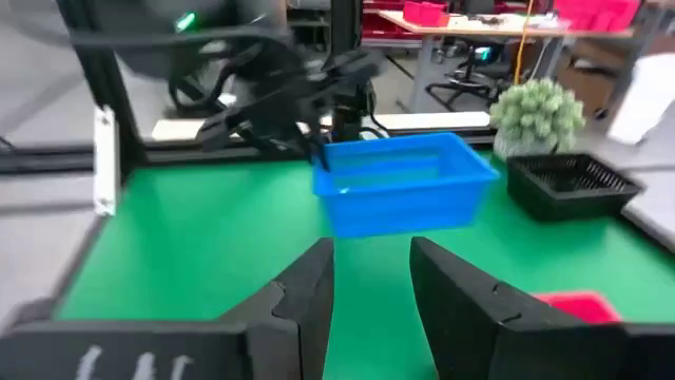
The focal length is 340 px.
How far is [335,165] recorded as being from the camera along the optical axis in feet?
1.241

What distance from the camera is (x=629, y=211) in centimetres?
48.5

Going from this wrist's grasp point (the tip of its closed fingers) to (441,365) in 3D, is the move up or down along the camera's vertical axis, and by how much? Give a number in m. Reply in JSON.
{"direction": "down", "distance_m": 0.024}

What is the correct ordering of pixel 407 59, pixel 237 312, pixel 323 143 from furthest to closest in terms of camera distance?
pixel 407 59
pixel 323 143
pixel 237 312

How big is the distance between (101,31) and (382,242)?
1.426 feet

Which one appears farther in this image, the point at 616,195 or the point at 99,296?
the point at 616,195

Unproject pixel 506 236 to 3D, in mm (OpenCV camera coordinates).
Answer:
(224, 61, 455)

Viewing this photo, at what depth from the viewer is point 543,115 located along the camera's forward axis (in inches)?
21.04

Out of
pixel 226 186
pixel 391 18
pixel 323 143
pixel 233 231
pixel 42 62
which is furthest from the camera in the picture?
pixel 42 62

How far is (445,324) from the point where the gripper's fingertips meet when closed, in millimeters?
36

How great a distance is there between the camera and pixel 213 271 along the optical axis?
380mm

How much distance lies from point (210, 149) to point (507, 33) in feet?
7.826

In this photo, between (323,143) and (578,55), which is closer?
(323,143)

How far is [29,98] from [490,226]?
136.35 inches

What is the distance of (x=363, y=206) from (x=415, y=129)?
0.412 meters

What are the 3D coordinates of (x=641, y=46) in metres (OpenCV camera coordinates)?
(2.291, -1.093, 2.573)

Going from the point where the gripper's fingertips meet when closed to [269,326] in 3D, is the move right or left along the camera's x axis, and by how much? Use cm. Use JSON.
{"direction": "left", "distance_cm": 1.9}

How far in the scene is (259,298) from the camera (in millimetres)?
66

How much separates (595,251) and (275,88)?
0.447 meters

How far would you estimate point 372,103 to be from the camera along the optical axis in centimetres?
57.8

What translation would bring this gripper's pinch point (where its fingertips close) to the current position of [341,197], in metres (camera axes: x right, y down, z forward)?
(-0.009, -0.013, 0.191)

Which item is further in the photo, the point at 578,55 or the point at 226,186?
the point at 578,55

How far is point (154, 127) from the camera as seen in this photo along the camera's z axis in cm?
65.4

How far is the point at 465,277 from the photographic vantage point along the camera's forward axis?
76 millimetres

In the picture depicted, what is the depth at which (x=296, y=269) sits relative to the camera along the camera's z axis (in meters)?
0.079

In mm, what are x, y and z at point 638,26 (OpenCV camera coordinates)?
(2265, -1243, 2572)

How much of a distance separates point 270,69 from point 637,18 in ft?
11.360
